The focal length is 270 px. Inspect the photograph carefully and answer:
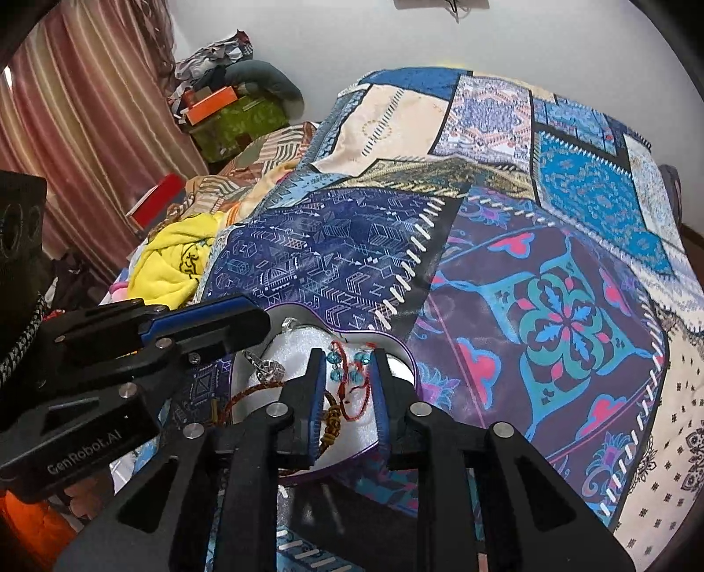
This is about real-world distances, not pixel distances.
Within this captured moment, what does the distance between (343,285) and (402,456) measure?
136mm

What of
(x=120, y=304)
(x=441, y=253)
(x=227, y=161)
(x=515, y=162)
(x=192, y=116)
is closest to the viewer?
(x=120, y=304)

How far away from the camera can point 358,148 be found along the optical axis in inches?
16.32

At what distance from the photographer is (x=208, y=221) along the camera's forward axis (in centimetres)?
43.7

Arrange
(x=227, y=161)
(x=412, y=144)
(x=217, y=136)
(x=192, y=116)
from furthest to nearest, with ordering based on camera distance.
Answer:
(x=227, y=161) > (x=217, y=136) > (x=192, y=116) > (x=412, y=144)

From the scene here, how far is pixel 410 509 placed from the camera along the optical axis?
10.6 cm

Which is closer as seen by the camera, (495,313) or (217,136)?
(495,313)

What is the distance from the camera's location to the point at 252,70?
1.031 m

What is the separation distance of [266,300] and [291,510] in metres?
0.146

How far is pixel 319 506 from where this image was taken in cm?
11.2

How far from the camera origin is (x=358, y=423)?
0.116 meters

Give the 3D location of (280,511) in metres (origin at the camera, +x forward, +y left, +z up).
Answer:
(0.111, 0.035, -0.122)

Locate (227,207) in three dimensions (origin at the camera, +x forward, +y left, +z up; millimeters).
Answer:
(676, 320, 230)

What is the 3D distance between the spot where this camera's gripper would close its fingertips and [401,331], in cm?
4.8

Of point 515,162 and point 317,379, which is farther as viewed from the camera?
point 515,162

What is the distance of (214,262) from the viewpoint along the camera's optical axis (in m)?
0.274

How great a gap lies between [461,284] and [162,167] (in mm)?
1852

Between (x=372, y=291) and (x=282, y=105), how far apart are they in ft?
5.723

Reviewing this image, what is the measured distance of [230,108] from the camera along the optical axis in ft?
3.644

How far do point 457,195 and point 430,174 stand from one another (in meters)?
0.089

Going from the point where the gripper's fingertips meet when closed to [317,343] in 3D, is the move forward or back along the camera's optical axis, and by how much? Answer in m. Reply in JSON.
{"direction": "forward", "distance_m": 0.021}

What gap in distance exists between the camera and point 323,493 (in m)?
0.117

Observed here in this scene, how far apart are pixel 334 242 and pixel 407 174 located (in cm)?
17.0

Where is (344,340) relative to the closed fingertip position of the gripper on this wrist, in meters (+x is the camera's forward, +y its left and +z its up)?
(0.020, 0.000, 0.009)

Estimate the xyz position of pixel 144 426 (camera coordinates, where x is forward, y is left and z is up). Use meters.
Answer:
(0.059, 0.061, -0.042)

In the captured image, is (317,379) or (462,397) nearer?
(317,379)

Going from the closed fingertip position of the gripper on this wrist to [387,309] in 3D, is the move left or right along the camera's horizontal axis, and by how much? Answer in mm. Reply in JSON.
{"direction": "right", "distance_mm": 27}
